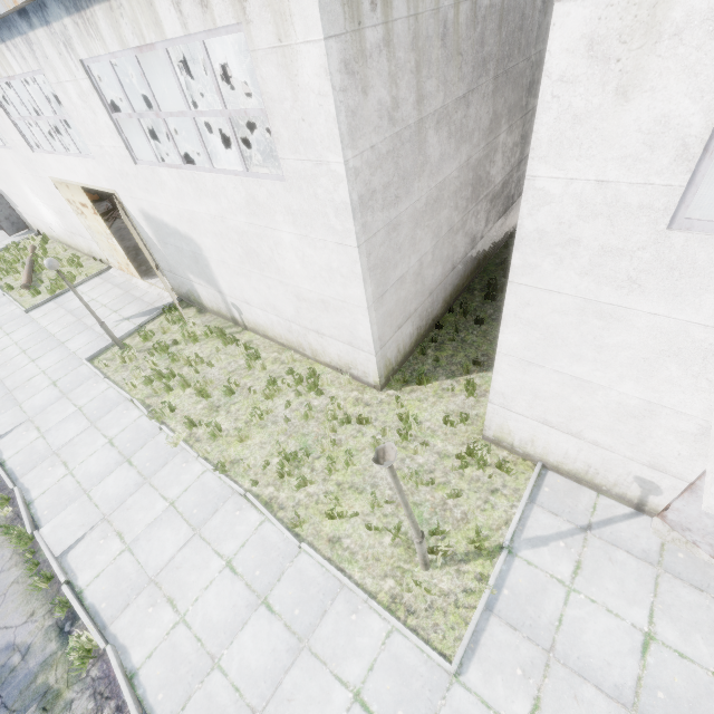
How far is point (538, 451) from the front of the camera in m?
6.77

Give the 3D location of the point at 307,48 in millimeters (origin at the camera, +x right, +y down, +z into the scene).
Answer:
(-628, -3905, 4520)

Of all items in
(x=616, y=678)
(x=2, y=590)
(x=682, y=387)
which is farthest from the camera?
(x=2, y=590)

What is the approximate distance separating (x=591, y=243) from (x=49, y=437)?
12608 mm

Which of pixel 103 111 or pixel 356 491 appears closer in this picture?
pixel 356 491

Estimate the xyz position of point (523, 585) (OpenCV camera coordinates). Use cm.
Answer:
(266, 364, 570)

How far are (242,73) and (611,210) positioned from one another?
30.4m

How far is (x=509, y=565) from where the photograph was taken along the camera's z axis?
592 cm

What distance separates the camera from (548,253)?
4340mm

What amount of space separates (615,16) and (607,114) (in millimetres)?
683

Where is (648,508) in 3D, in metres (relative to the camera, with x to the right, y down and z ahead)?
(4.90, 2.54, 6.00)

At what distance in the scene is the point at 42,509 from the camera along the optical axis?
8.02m

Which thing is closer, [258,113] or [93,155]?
[258,113]

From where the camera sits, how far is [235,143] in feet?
21.3

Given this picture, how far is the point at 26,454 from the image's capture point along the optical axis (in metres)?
9.26

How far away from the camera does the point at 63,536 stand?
24.3ft

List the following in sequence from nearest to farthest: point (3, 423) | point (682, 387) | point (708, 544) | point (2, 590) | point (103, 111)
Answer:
point (682, 387), point (708, 544), point (2, 590), point (103, 111), point (3, 423)

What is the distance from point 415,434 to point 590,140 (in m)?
5.98

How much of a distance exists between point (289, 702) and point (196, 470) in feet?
15.4

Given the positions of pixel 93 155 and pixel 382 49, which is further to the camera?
pixel 93 155

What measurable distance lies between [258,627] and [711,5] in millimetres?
8717

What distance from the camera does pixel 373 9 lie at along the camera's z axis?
15.6ft

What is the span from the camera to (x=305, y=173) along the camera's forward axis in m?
5.87
